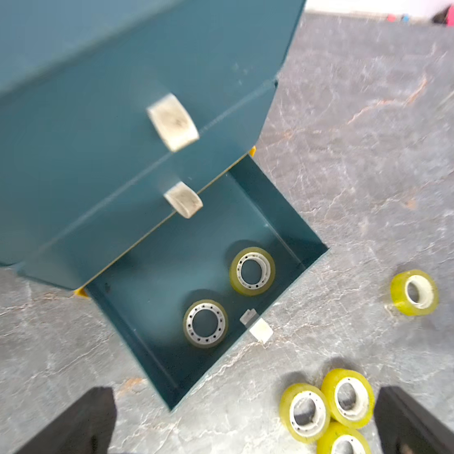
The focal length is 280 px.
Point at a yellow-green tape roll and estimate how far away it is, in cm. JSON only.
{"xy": [414, 289], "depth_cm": 32.8}
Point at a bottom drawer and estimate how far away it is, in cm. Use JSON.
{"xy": [171, 272], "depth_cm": 28.8}
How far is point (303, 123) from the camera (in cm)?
36.9
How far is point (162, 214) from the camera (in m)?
0.207
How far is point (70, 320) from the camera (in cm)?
26.3
